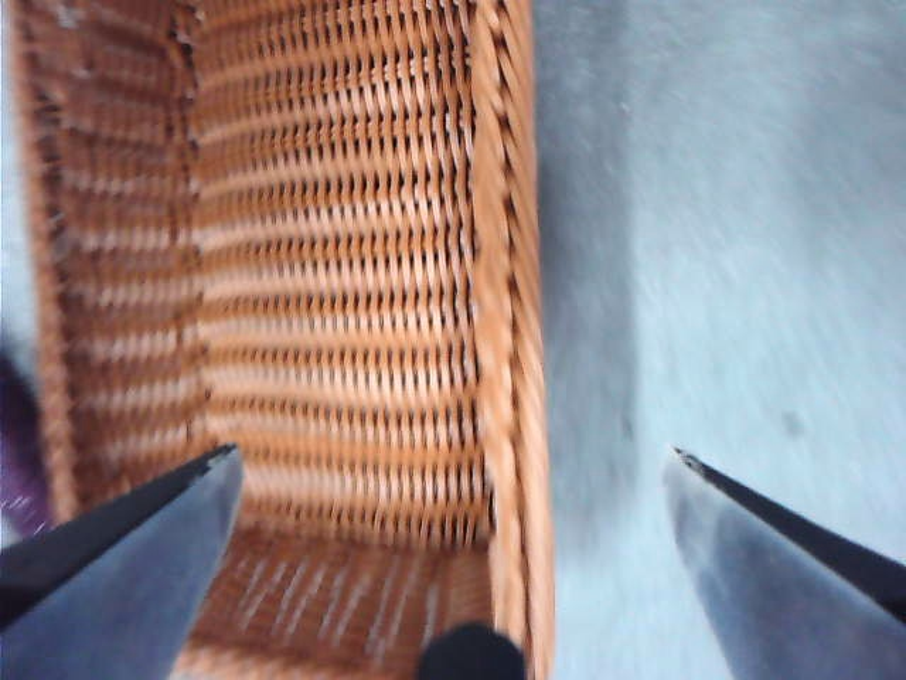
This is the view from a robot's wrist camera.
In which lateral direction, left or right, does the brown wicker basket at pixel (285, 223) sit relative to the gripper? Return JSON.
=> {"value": "left"}
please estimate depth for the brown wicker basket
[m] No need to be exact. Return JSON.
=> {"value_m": 0.25}
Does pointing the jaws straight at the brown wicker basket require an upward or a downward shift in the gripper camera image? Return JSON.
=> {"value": "up"}
